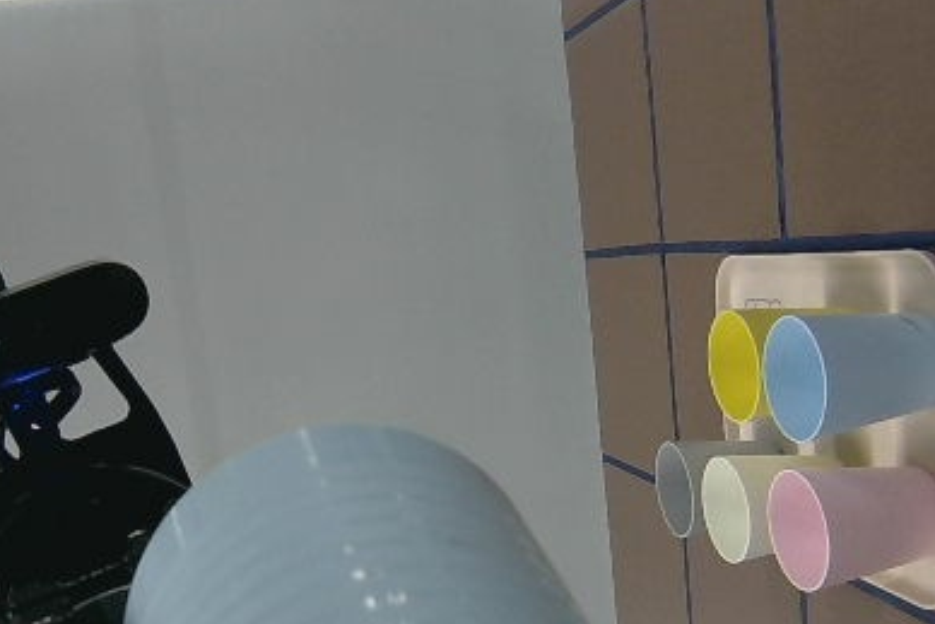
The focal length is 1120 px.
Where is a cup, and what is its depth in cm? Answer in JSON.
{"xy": [842, 521], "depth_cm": 66.1}
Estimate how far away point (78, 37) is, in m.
2.138
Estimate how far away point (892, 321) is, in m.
0.659
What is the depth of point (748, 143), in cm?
86.4
